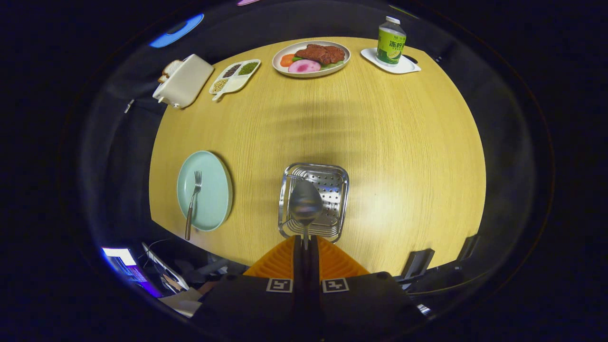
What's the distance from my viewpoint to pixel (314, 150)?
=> 10.7 in.
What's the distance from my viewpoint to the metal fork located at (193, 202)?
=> 12.8 in.
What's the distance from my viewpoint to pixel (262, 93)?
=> 12.5 in.
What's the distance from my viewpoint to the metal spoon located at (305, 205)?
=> 5.5 in.
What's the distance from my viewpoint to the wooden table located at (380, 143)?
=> 9.8 in.
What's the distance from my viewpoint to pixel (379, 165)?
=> 9.7 in.
